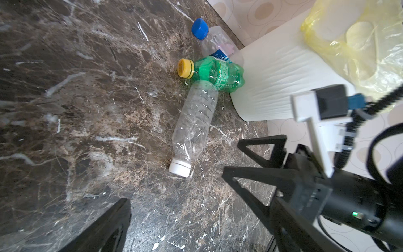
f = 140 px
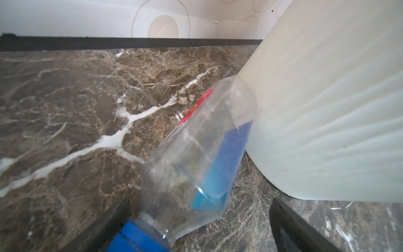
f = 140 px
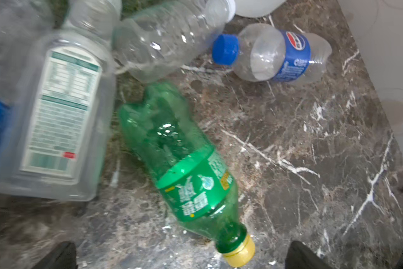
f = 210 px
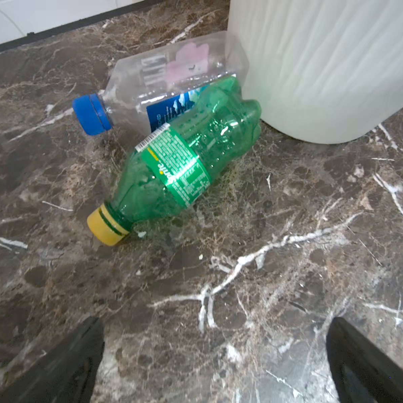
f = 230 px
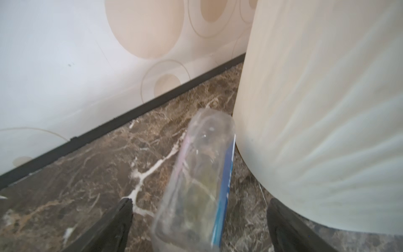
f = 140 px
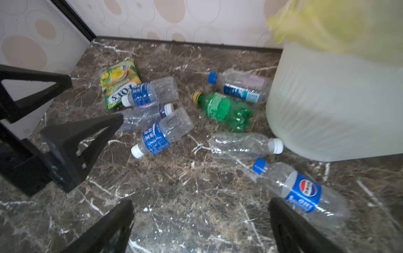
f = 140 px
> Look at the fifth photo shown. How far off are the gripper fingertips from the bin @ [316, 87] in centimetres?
9.3 centimetres
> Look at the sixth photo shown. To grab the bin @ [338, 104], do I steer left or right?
right
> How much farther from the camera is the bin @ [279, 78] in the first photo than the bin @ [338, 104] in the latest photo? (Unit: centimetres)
17.0 centimetres
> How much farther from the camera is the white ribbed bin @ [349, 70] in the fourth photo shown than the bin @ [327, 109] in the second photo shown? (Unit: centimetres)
6.6 centimetres
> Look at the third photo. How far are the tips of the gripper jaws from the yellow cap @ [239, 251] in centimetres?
10.8 centimetres
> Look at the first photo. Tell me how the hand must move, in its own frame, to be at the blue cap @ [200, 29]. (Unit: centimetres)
0.5 centimetres right; 12.2 centimetres up; 26.4 centimetres forward
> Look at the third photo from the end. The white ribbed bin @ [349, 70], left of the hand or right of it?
right
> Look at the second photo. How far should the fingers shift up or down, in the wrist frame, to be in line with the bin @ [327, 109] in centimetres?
5.1 centimetres up
